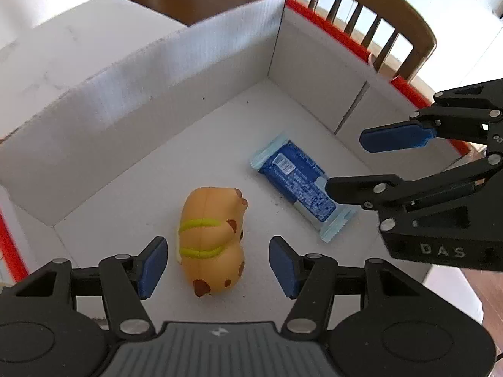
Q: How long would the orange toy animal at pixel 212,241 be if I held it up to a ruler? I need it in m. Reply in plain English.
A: Physically, the orange toy animal at pixel 212,241 is about 0.074 meters in length.
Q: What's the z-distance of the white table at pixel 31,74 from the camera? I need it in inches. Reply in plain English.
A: The white table at pixel 31,74 sits 11.8 inches from the camera.
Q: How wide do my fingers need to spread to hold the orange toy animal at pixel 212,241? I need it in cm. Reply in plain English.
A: The width of the orange toy animal at pixel 212,241 is 4.3 centimeters.
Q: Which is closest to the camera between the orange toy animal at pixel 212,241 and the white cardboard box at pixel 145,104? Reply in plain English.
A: Between the orange toy animal at pixel 212,241 and the white cardboard box at pixel 145,104, the one that comes first in depth is the orange toy animal.
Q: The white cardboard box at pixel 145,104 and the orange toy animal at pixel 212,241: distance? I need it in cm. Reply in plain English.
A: The vector from the white cardboard box at pixel 145,104 to the orange toy animal at pixel 212,241 has a length of 11.1 centimeters.
